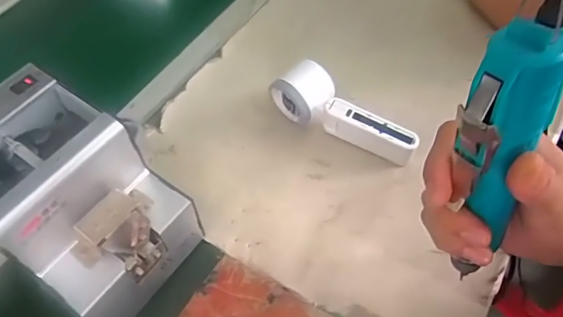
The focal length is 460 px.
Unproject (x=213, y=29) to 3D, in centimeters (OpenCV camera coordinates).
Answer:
(-9.3, -17.6, 62.4)

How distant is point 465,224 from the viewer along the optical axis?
0.893 feet

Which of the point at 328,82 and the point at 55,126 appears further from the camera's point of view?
the point at 328,82

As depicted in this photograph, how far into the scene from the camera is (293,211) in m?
0.470

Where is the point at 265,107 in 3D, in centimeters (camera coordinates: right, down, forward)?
(-1.9, -6.1, 54.2)

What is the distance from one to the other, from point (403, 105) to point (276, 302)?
0.994 feet

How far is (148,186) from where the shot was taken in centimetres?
39.4

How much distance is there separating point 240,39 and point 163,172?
20.1 centimetres

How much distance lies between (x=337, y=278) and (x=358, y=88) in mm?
249

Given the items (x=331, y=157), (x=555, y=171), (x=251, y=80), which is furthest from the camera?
(x=251, y=80)

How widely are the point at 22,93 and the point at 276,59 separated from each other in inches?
11.56

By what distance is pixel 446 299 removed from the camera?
0.414m

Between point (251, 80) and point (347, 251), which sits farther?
point (251, 80)

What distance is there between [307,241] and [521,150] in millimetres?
249

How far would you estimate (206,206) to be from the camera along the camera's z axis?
47.2cm

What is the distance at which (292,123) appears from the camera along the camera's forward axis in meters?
0.528

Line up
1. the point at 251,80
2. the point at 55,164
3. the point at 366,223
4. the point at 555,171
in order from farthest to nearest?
the point at 251,80, the point at 366,223, the point at 55,164, the point at 555,171

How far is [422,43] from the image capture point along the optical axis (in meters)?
0.590

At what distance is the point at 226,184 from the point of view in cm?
48.8

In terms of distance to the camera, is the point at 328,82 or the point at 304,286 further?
the point at 328,82

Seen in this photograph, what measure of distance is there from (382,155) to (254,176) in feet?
0.451

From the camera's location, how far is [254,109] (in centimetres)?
54.2

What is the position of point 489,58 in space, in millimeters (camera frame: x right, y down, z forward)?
(93, -45, 211)
